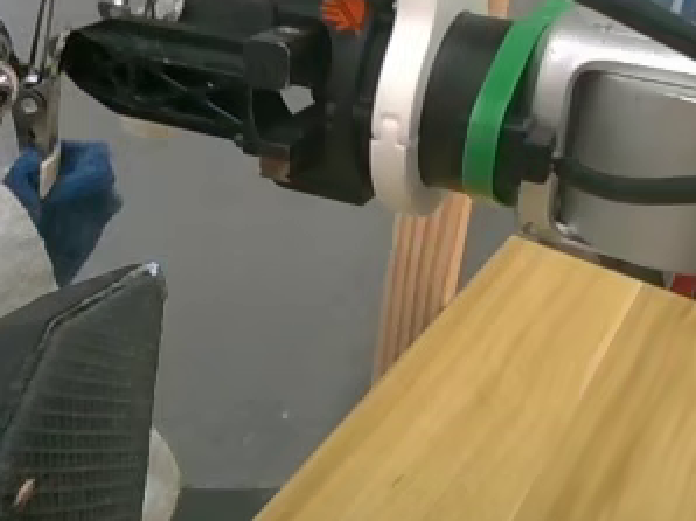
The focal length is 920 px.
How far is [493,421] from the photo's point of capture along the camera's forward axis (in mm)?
491

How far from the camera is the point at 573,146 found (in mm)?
232

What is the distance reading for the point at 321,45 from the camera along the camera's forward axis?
9.35 inches

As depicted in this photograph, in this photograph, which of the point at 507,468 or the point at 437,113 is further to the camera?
the point at 507,468

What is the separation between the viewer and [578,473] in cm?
46.6

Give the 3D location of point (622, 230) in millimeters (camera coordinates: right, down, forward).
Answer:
(70, -8, 234)

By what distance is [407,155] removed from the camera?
0.773 ft

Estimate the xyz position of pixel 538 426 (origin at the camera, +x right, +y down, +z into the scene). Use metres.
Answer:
(0.101, 0.087, 0.491)

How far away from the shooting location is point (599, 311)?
583 mm

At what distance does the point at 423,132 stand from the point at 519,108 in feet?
0.082

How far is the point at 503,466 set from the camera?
46.5 centimetres

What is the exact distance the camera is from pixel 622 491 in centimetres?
45.8

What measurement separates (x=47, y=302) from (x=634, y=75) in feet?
0.542

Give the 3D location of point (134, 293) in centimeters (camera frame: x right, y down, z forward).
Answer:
(-2.3, 0.3, 10.2)

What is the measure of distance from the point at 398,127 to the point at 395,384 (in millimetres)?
292

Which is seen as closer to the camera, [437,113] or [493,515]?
[437,113]

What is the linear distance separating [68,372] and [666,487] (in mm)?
438

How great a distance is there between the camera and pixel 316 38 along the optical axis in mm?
236

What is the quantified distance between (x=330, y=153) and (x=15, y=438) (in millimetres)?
186

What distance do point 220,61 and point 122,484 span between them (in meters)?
0.163

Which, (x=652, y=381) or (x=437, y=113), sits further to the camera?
(x=652, y=381)
